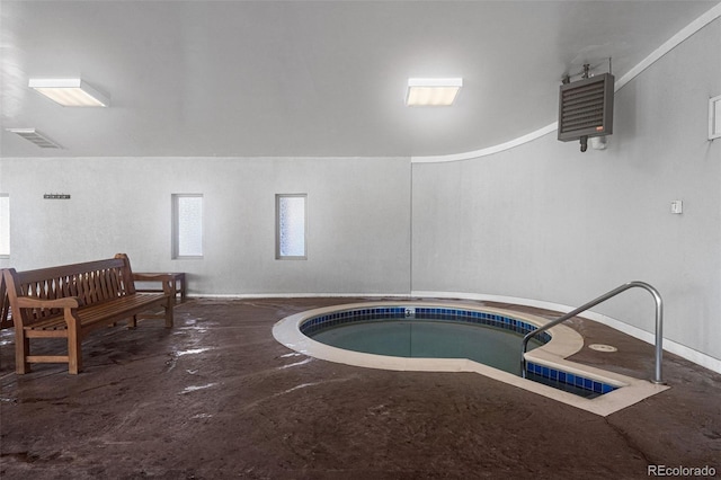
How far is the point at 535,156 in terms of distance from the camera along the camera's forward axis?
5496 mm

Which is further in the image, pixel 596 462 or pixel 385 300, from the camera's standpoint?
pixel 385 300

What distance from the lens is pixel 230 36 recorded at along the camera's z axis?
355cm

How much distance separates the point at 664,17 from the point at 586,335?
2907 millimetres

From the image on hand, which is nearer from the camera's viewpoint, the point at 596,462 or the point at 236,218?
the point at 596,462

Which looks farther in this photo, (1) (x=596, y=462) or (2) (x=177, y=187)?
(2) (x=177, y=187)

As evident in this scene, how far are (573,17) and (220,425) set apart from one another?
399cm

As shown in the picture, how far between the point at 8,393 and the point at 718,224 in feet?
17.1

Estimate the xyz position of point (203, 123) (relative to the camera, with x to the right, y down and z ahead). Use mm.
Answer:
(-2304, -1710, 5457)

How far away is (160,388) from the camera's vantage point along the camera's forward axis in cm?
263

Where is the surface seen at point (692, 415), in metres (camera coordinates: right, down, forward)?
(1.94, 1.02, 2.18)

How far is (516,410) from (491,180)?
15.1ft

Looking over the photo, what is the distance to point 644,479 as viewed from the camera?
1612 millimetres

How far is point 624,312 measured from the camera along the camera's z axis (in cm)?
396

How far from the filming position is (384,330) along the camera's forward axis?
5.18 metres

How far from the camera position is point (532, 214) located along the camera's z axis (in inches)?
221

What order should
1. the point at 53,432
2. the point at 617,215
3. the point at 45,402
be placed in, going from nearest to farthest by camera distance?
1. the point at 53,432
2. the point at 45,402
3. the point at 617,215

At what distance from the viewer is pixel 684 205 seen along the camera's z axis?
3.10 metres

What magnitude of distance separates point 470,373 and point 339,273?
3.95 m

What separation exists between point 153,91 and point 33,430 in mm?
3983

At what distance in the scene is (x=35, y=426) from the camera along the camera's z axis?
6.90 ft

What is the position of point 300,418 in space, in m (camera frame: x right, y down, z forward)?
(-0.35, 1.04, 2.17)

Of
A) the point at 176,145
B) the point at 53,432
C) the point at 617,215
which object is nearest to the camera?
the point at 53,432
